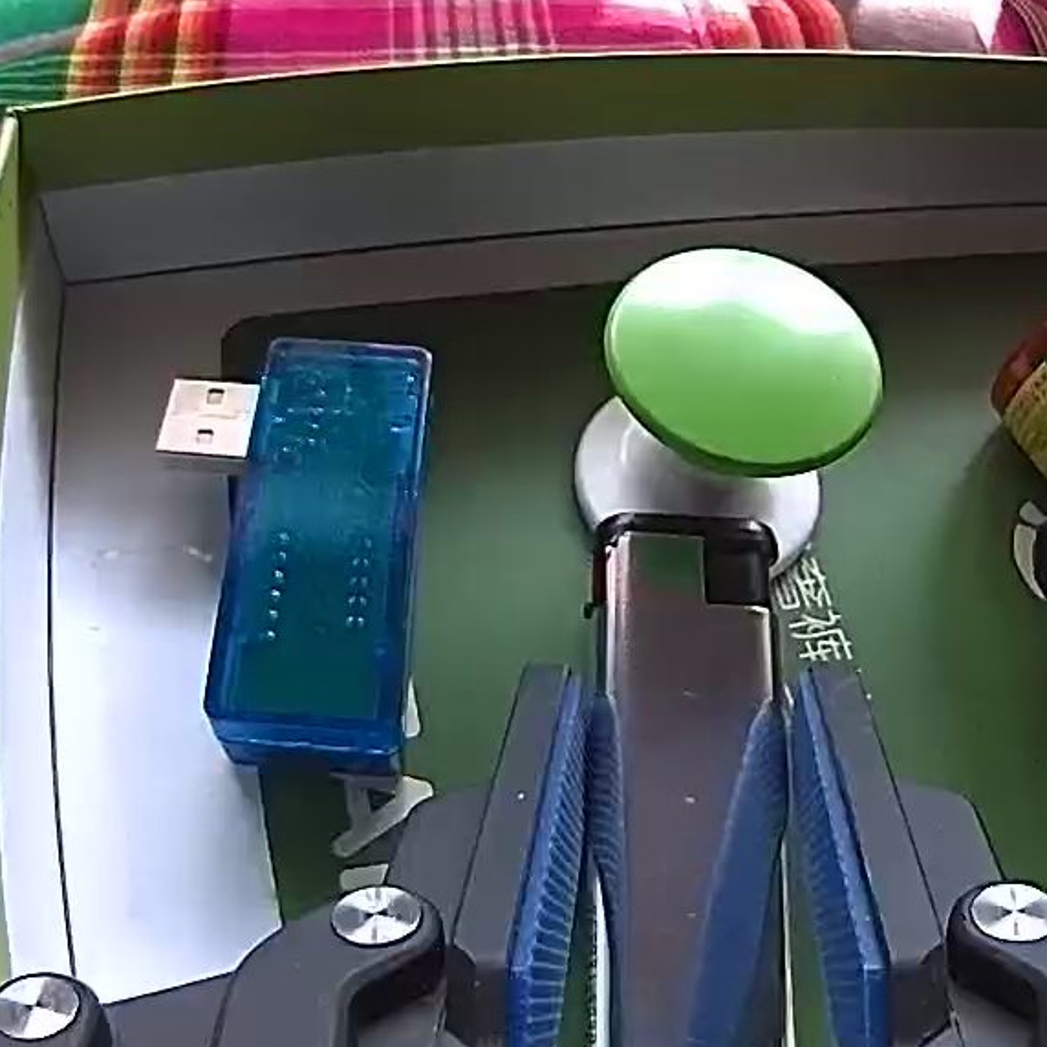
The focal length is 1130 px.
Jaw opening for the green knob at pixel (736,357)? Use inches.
1.3 in.
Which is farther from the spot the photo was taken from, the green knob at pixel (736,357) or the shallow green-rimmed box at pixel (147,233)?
The shallow green-rimmed box.
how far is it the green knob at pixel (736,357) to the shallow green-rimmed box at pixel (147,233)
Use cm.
9.0 cm.
